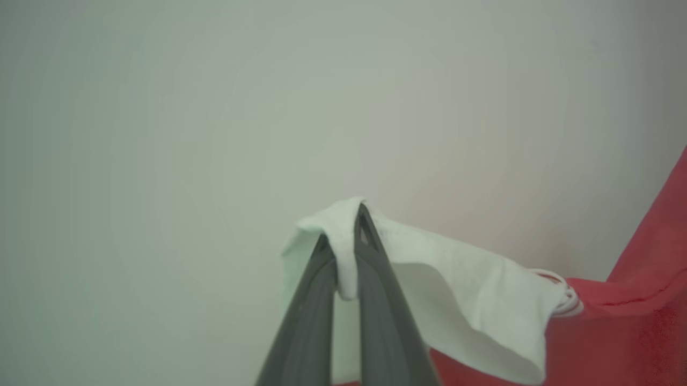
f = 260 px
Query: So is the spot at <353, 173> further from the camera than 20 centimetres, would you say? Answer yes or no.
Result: yes
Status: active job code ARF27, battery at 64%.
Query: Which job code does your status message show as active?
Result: ARF27
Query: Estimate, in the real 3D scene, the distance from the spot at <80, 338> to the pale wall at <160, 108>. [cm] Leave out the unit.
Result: 22.0
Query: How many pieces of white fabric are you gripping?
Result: I'm gripping one piece of white fabric.
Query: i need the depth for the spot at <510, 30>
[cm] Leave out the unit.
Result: 33.8
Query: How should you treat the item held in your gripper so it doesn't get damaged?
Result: Move slowly and avoid tugging
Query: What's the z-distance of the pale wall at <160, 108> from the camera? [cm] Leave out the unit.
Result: 23.1
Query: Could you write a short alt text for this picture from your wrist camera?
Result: A gripper pinches a piece of white fabric in front of a pale surface, with red material at the right.
